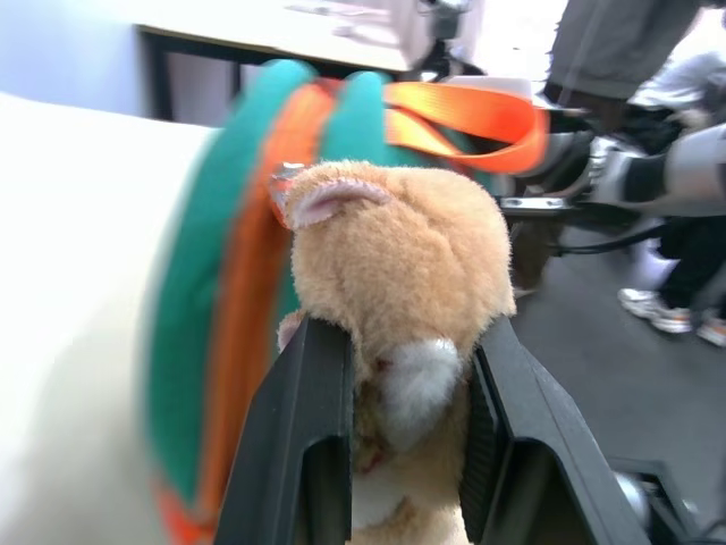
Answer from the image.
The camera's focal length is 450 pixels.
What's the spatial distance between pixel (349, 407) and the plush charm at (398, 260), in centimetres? I get 2.5 cm.
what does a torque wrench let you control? how tightly a bolt is turned
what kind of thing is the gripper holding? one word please plushie
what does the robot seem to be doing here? handling a soft toy by a bag
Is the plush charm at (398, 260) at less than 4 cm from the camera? No
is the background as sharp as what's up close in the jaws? no, the background is blurry while the thing in the jaws is fairly clear.
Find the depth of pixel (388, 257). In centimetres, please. It's roughly 7.4 cm from the lens.
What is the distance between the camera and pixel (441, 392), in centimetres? Around 7.1 cm.
